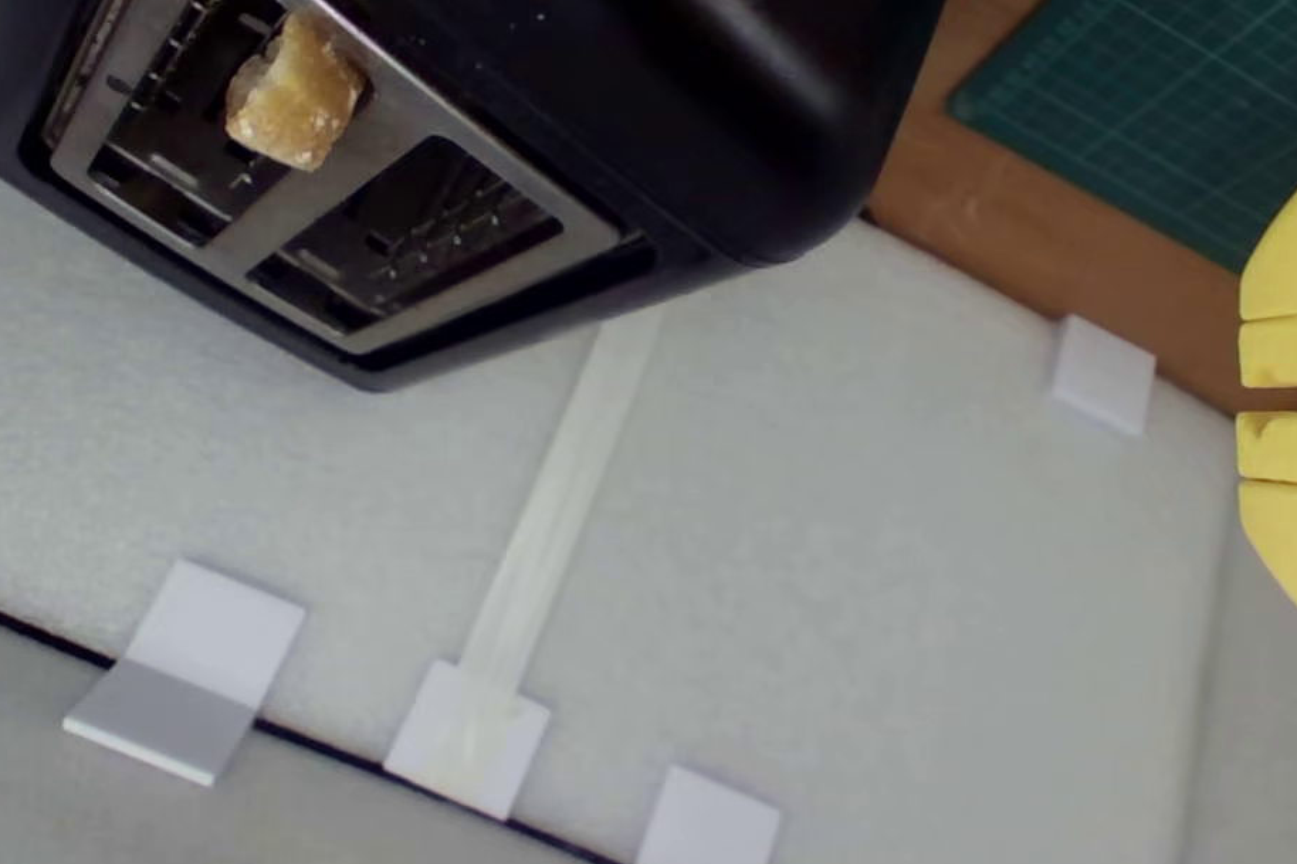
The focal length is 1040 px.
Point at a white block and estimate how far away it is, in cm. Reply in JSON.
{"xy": [1101, 363], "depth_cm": 78.0}
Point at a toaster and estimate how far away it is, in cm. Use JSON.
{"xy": [627, 51], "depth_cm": 28.4}
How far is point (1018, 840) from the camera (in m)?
0.660
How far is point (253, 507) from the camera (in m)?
0.579
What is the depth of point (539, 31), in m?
0.281
